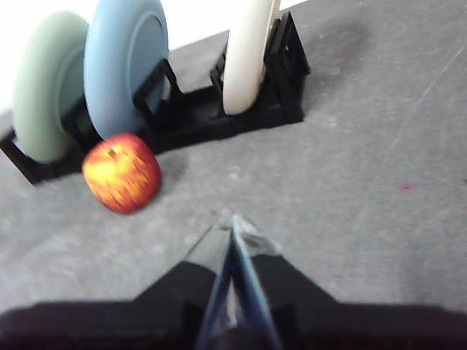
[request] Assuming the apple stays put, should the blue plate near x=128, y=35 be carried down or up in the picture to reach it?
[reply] down
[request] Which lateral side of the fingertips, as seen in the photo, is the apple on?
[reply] left
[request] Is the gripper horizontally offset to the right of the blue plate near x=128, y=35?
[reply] Yes
